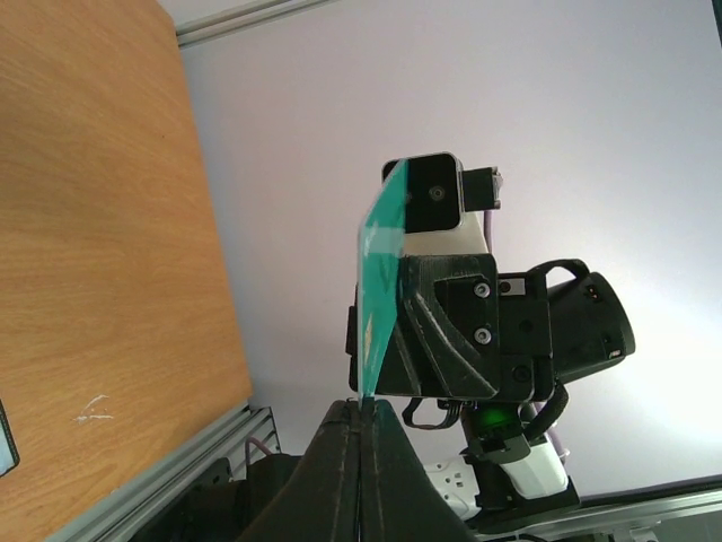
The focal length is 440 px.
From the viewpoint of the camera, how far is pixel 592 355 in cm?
26.6

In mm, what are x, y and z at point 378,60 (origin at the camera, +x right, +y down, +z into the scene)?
(39, -379, 805)

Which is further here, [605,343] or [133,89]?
[133,89]

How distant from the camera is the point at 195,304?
0.64 metres

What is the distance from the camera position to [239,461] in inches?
25.62

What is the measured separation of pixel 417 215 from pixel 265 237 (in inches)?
23.80

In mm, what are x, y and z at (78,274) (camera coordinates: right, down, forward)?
(-268, 7, 421)

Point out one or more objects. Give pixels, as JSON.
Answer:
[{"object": "card", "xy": [381, 282]}]

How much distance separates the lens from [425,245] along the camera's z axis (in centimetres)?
23.9

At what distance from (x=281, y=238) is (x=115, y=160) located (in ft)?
1.08

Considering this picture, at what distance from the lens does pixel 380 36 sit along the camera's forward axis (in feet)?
2.64

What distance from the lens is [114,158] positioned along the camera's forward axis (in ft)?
1.72

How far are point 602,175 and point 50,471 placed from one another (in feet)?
2.74

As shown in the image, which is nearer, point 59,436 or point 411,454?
point 411,454

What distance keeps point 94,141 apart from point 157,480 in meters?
0.38

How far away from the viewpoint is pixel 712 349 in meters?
0.71

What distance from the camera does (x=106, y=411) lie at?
41.7 cm

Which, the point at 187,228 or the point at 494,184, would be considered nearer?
the point at 494,184
